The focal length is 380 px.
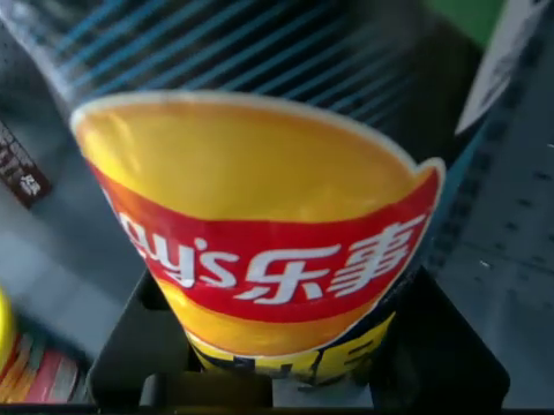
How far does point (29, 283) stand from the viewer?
1.335 feet

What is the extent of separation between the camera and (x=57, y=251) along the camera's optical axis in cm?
43.6

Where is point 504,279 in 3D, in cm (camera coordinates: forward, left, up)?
(32.3, -18.6, -6.0)

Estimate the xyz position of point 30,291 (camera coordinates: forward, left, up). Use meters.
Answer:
(0.399, 0.276, -0.094)

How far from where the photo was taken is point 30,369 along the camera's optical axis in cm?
13.7

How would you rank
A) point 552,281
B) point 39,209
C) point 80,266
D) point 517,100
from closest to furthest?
point 517,100, point 552,281, point 80,266, point 39,209

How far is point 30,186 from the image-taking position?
454mm

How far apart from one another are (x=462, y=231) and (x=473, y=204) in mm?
31

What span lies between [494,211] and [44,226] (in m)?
0.495

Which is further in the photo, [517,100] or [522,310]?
[522,310]

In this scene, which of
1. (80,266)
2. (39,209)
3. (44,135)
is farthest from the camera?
(44,135)

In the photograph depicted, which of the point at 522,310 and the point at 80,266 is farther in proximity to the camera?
the point at 80,266

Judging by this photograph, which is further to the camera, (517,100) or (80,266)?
(80,266)

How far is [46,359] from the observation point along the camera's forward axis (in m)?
0.146

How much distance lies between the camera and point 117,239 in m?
0.437

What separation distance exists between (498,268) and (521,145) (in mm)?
123

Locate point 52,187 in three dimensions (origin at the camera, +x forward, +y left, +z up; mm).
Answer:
(511, 319, 28)

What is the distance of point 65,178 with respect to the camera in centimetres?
52.0

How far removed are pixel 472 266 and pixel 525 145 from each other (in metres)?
0.131

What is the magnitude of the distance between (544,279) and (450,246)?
2.70 inches

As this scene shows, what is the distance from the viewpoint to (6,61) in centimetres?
49.9

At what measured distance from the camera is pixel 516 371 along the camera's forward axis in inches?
12.01

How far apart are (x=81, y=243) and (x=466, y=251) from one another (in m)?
0.410
